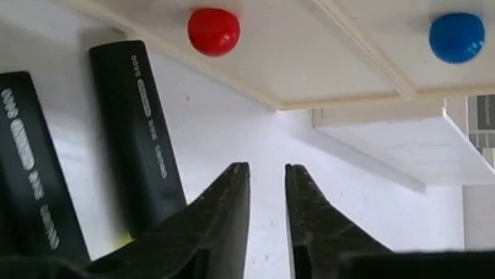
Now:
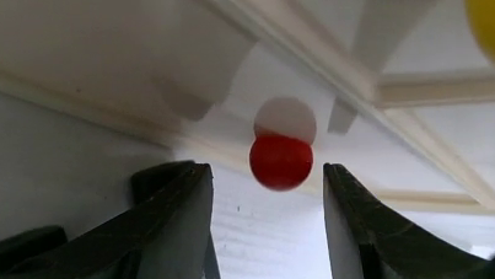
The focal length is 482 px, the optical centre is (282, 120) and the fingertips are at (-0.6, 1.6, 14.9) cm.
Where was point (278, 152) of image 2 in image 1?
[212, 25]
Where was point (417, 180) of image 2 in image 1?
[351, 77]
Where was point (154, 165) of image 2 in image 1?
[109, 42]
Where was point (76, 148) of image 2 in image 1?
[40, 17]
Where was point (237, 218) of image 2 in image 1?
[187, 107]
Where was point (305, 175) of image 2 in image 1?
[231, 41]
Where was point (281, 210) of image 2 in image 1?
[225, 110]
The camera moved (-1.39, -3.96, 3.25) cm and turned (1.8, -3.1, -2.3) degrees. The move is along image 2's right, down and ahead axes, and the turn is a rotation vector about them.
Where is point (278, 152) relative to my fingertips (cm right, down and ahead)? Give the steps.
Match in image 1: (212, 25)
Lens distortion: small
Corrected for the turn = (212, 25) rotated by (-1.8, 3.1, 2.3) degrees = (242, 39)
Parallax in y = 39 - 152 = -113 px
Pixels from centre = 39 - 120 = -81 px
Depth = (focal length * move down - pixels from centre * move ahead) / parallax = (482 * (-3.96) - (-81) * 3.25) / (-113) = (-1908.72 - (-263.25)) / (-113) = -1645.47 / (-113) = 14.6 cm
Right of the camera = (x - centre x) * depth / focal length = (278 - 282) * 14.6 / 482 = -0.1 cm
Down from the camera = (y - centre y) * depth / focal length = (152 - 120) * 14.6 / 482 = 1.0 cm
Offset = (right, down, depth) - fingertips = (-0.1, 1.0, 14.6) - (-0.6, 1.6, 14.9) = (0.5, -0.6, -0.3) cm
Between the fingers? yes
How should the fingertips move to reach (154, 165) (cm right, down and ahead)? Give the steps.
Match in image 1: (109, 42)
Lens distortion: small
Corrected for the turn = (109, 42) rotated by (-1.8, 3.1, 2.3) degrees = (142, 52)
Parallax in y = 52 - 165 = -113 px
Pixels from centre = 52 - 120 = -68 px
Depth = (focal length * move down - pixels from centre * move ahead) / parallax = (482 * (-3.96) - (-68) * 3.25) / (-113) = (-1908.72 - (-221)) / (-113) = -1687.72 / (-113) = 14.9 cm
Right of the camera = (x - centre x) * depth / focal length = (154 - 282) * 14.9 / 482 = -4.0 cm
Down from the camera = (y - centre y) * depth / focal length = (165 - 120) * 14.9 / 482 = 1.4 cm
Offset = (right, down, depth) - fingertips = (-4.0, 1.4, 14.9) - (-0.6, 1.6, 14.9) = (-3.4, -0.2, 0.0) cm
Between the fingers? maybe
